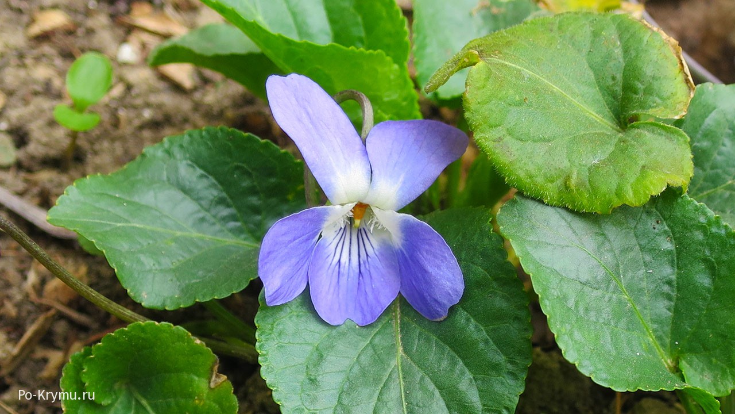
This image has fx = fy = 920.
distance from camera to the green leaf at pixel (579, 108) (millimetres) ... 88
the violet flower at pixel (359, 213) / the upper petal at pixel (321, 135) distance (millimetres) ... 11
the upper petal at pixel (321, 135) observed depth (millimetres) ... 86
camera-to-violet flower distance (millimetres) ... 93
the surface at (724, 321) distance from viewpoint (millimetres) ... 84
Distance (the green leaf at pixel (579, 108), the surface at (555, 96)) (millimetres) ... 3
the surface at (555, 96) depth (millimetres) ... 87
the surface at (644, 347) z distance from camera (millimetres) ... 85
